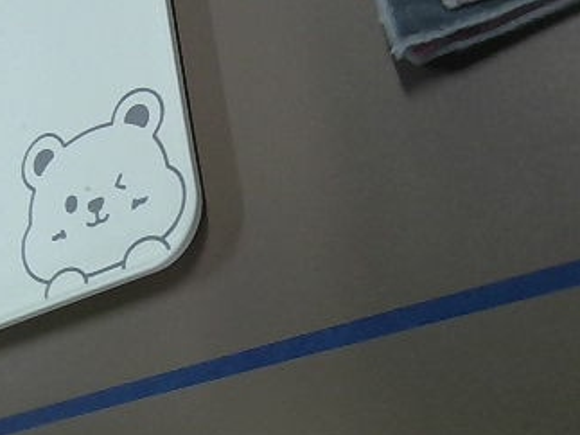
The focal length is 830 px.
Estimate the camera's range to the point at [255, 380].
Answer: approx. 38.2cm
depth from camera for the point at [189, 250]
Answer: approx. 42.0cm
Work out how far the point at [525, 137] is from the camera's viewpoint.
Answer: approx. 35.7cm
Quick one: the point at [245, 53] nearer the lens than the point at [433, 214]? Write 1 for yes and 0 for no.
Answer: 0
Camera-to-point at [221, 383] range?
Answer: approx. 39.0cm
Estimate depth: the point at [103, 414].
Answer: approx. 41.8cm
